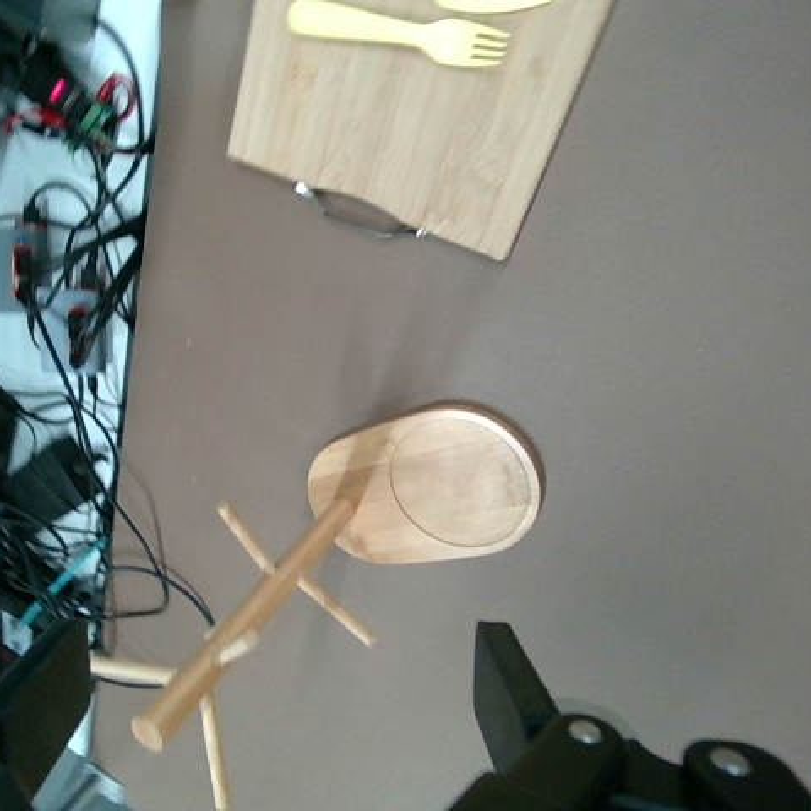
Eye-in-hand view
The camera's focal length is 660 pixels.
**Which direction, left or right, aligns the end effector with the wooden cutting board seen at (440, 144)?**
right

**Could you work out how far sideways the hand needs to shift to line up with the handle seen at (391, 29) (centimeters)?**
right: 5.5

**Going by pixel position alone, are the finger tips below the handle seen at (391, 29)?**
yes

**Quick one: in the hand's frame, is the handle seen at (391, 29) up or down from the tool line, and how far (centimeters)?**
up: 29.4

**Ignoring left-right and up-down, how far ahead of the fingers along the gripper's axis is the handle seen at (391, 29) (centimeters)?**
29.8

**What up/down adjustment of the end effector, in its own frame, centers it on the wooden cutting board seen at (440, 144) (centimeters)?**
up: 22.3

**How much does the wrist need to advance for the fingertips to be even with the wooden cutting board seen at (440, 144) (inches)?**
12.2

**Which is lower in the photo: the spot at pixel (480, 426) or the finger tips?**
the finger tips

